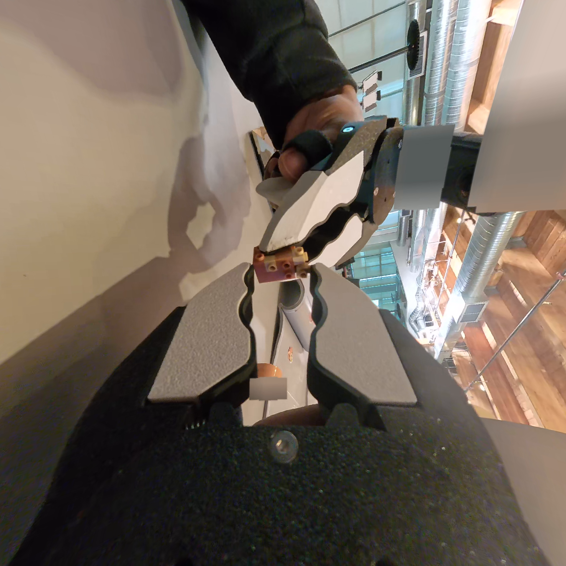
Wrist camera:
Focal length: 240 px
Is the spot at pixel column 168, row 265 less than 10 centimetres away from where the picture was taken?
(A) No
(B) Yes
A
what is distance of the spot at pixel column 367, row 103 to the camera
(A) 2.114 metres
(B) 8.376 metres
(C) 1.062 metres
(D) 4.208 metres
D
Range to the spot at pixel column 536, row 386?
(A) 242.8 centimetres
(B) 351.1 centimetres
B
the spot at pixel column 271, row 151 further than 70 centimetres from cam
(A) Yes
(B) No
B
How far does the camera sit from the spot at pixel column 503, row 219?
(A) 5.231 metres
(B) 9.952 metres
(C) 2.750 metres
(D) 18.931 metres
C
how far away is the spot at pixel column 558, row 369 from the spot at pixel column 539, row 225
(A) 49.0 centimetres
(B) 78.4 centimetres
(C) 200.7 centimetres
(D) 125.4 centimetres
C
